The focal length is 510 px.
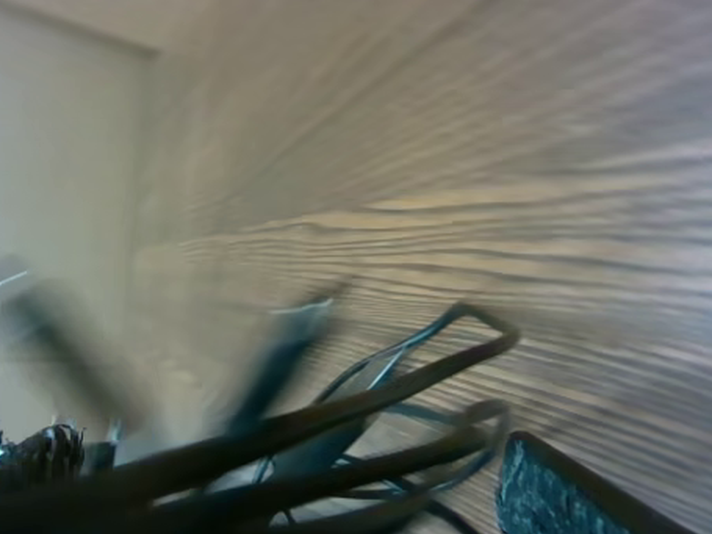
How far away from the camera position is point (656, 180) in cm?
18.7

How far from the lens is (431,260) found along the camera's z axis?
10.75 inches

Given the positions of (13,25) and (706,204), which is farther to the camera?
(13,25)

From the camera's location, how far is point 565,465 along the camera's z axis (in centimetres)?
8.0

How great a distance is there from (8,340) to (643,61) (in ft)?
3.196

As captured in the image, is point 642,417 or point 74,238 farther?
point 74,238

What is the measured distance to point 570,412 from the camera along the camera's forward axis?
0.668ft

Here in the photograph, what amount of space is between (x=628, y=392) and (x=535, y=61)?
0.142 metres

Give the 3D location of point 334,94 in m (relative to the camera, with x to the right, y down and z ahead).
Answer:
(-0.017, -0.127, 0.375)

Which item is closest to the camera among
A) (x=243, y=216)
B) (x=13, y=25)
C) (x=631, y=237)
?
(x=631, y=237)

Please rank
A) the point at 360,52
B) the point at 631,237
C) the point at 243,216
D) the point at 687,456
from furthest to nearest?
1. the point at 243,216
2. the point at 360,52
3. the point at 631,237
4. the point at 687,456

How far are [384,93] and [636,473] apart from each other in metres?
0.240

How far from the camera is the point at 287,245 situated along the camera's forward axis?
0.409m

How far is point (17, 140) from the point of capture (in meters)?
0.835

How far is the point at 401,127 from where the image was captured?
306 mm

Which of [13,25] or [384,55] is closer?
[384,55]

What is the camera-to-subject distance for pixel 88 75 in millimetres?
905

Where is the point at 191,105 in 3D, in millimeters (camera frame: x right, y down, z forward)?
(-233, -229, 698)

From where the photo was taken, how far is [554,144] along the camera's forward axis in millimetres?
221

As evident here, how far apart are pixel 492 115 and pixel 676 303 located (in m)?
0.117

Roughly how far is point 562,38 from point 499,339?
130mm

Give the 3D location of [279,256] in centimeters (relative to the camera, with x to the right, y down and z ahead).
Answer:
(-6.5, -0.9, 42.0)

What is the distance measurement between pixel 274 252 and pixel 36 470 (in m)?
0.359
